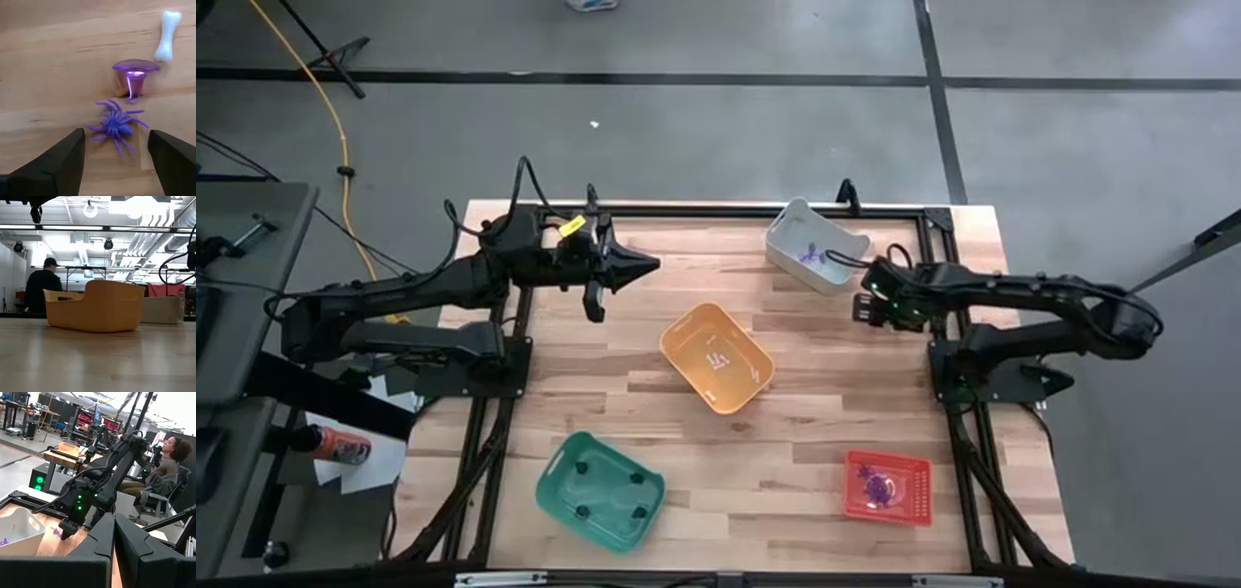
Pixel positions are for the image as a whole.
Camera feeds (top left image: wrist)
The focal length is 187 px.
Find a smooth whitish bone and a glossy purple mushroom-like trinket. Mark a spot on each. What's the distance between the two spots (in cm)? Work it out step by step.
Smooth whitish bone: at (168, 35), depth ≈ 9.4 cm
Glossy purple mushroom-like trinket: at (134, 73), depth ≈ 9.7 cm
Difference in the image plane ≈ 2.6 cm
Depth difference = 9.7 - 9.4 = 0.3 cm
Distance = sqrt(difference in the image plane^2 + depth difference^2) = sqrt(2.6^2 + 0.3^2) = 2.6 cm
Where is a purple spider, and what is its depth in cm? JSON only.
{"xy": [115, 125], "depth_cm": 10.7}
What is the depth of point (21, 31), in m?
0.105
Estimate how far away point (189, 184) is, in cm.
6.6
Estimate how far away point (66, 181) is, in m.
0.068
